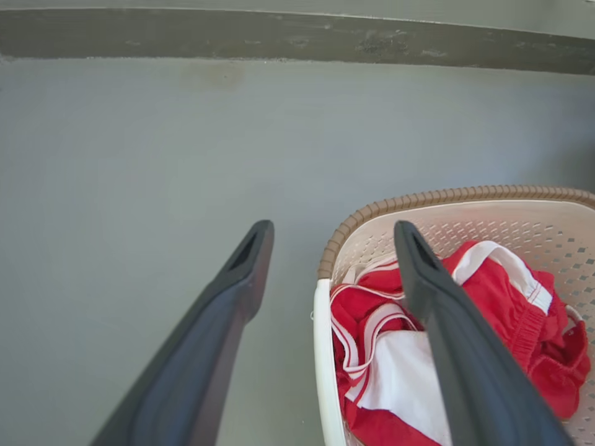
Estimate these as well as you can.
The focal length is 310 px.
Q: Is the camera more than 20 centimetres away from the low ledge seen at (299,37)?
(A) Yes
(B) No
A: A
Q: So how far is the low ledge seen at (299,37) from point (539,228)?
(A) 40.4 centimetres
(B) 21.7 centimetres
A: A
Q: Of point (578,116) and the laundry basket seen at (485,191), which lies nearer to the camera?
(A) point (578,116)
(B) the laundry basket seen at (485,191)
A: B
